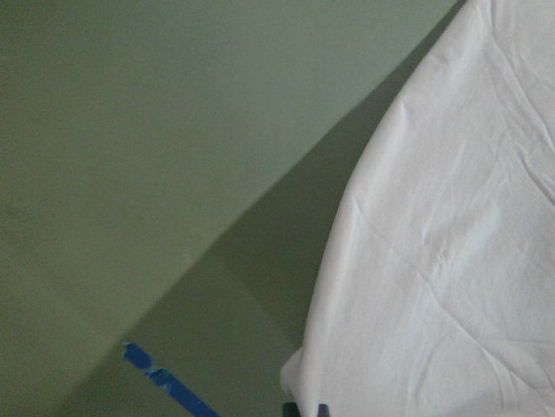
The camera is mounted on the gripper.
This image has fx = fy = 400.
**Question:** camera to the point at x=6, y=391 distance pls
[inches] No need to be exact. Answer in a sentence.
**Answer:** The point at x=6, y=391 sits 9 inches from the camera.

**Question:** How far off is the point at x=135, y=169 from the point at x=6, y=391, in inches? No need to be exact. Answer in a sentence.
**Answer:** From the point at x=6, y=391 to the point at x=135, y=169 it is 6 inches.

**Question:** Please determine how far apart the point at x=86, y=301 and the point at x=1, y=162 are. [inches] No need to be exact. Answer in a sentence.
**Answer:** Taking depth into account, the point at x=86, y=301 and the point at x=1, y=162 are 4 inches apart.

**Question:** Can you tell how far the point at x=421, y=309 is from the camera, in inches? No need to be exact. Answer in a sentence.
**Answer:** The scene depth at the point at x=421, y=309 is 10 inches.

**Question:** Camera-to-point at x=1, y=162 range, in inches? No need to be exact. Answer in a sentence.
**Answer:** From the look of it, the point at x=1, y=162 is 9 inches from the camera.

